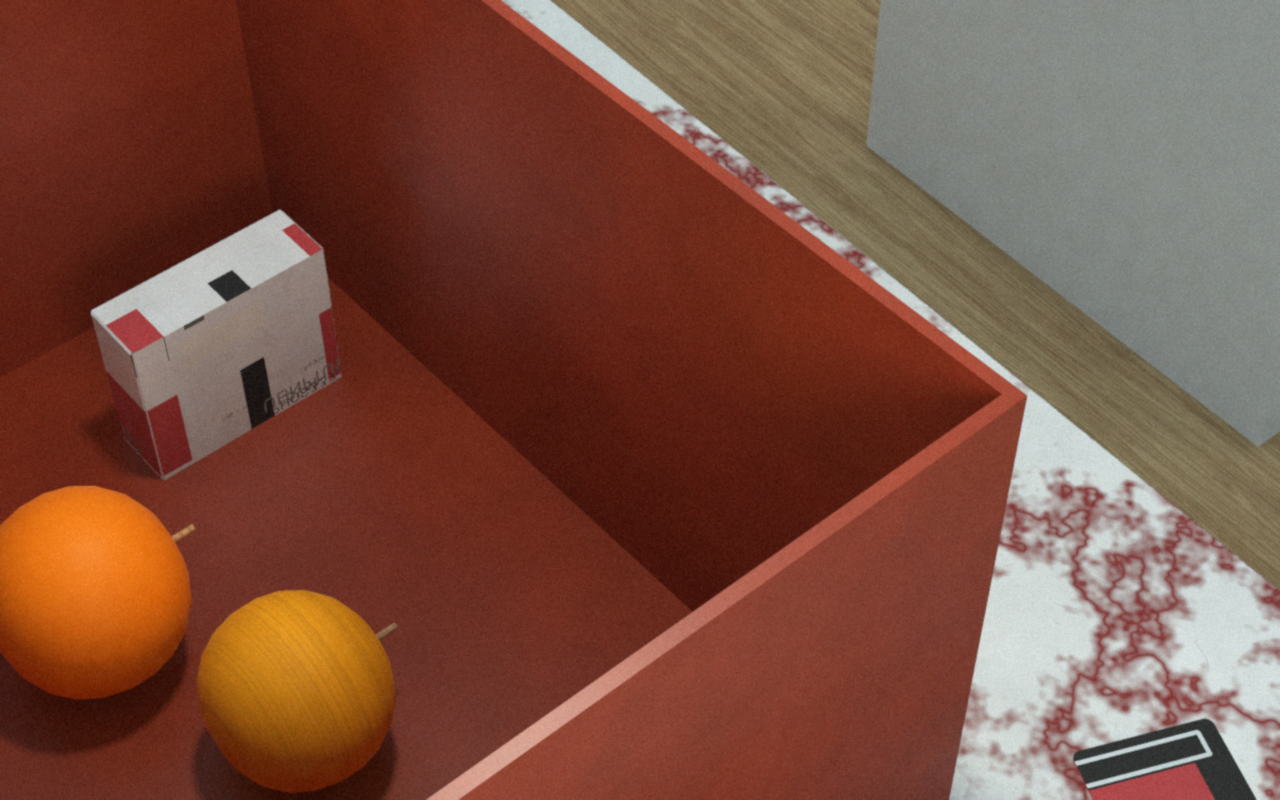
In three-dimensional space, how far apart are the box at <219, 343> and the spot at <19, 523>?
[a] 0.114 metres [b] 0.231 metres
a
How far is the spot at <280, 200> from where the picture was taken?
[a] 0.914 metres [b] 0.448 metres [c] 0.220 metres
a
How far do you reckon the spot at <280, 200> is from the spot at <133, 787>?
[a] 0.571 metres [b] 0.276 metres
b
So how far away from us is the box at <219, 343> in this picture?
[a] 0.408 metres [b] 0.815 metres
b
